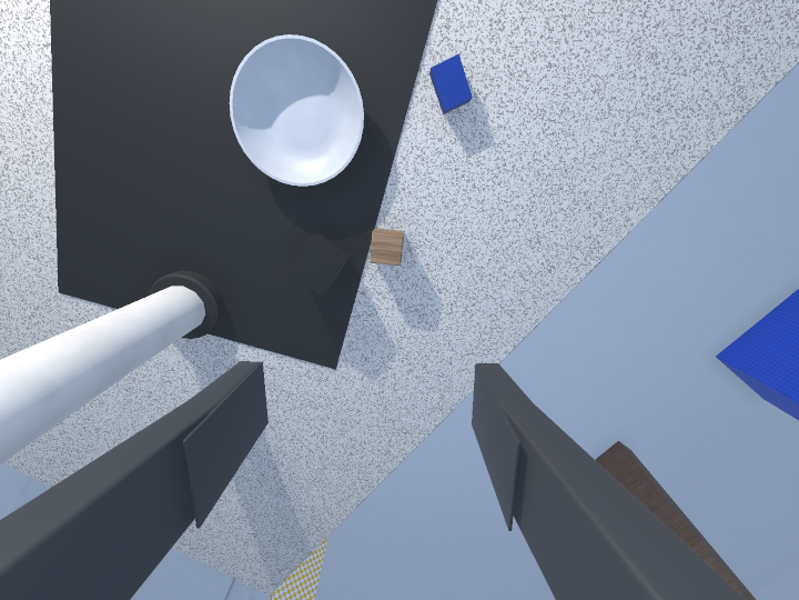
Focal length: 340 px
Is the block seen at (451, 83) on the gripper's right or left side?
right
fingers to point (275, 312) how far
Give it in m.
0.381
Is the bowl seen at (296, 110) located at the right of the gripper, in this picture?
No
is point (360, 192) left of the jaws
Yes
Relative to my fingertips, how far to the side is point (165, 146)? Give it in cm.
left 26.3
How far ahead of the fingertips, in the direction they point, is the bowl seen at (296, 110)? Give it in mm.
311
